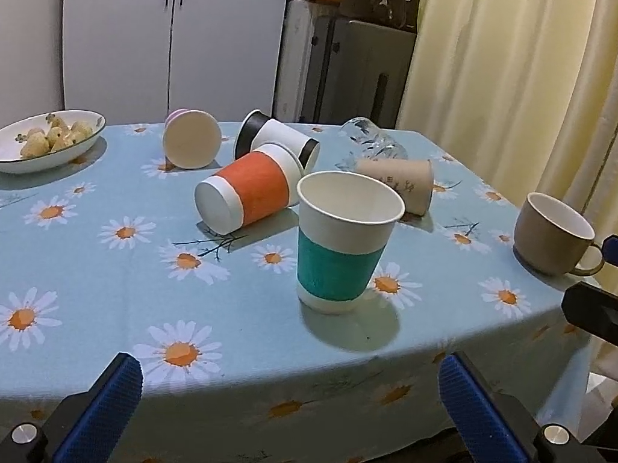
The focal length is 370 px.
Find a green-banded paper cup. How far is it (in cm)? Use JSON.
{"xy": [349, 256], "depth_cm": 24.4}
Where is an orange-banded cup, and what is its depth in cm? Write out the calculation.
Pixel: (252, 188)
Edges: (201, 218), (299, 162)
Span in the image = √((299 − 201)² + (218 − 162)²) = 113 px
Actual span ≈ 10.9 cm
Distance from the camera = focal length × actual span ÷ span in the image = 370 × 10.9 ÷ 113 = 35.7 cm
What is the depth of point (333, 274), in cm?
25.7
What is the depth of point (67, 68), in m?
1.28
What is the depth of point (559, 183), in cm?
81.9
